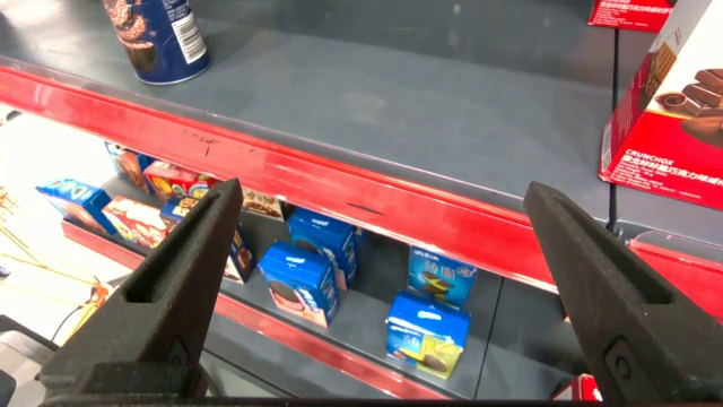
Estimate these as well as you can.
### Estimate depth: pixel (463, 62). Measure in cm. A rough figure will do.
32 cm

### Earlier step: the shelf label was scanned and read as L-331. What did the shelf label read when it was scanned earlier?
L-331

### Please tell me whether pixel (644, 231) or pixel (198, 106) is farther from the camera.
Pixel (198, 106)

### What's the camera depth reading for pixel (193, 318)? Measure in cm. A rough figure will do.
9 cm

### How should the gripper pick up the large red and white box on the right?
Grip it gently by its opposite sides so the carton doesn't get crushed.

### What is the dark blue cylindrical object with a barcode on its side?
A can-like container

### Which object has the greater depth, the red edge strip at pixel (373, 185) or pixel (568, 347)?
Pixel (568, 347)

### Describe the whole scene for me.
A two-finger gripper is in front of grey shelves with red front edges. The lower shelf holds small boxes, many of them blue and some red, while the upper shelf has a dark blue cylindrical container on the left and red packaging on the right. Much of the upper shelf is empty.

